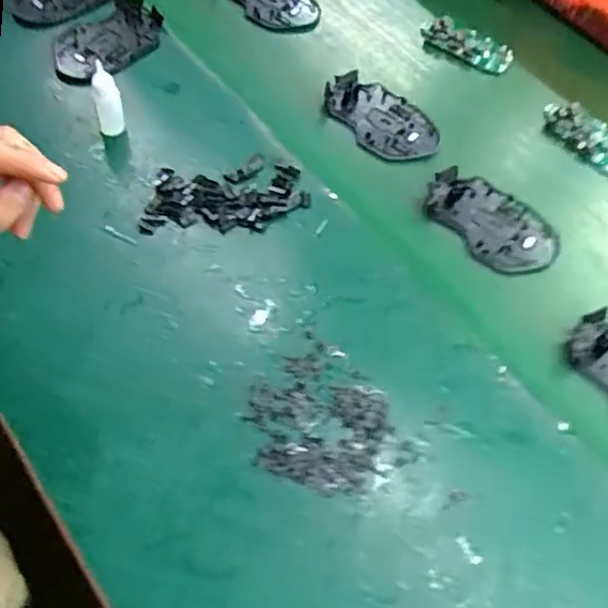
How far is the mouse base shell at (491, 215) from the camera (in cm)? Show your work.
Edges: (427, 185), (552, 264)
True size ≈ 12.5 cm
Size in pixels = √((552 - 427)² + (264 - 185)²) = 148 px
Focal length ≈ 660 px
Depth = focal length · true size / size in pixels = 660 · 12.5 / 148 = 55.7 cm
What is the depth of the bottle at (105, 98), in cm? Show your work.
Edges: (98, 60), (115, 137)
True size ≈ 6.7 cm
Size in pixels = √((115 - 98)² + (137 - 60)²) = 79 px
Depth = focal length · true size / size in pixels = 660 · 6.7 / 79 = 56.0 cm
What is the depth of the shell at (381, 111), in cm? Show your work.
Edges: (324, 89), (436, 153)
True size ≈ 12.1 cm
Size in pixels = √((436 - 324)² + (153 - 89)²) = 129 px
Depth = focal length · true size / size in pixels = 660 · 12.1 / 129 = 61.9 cm
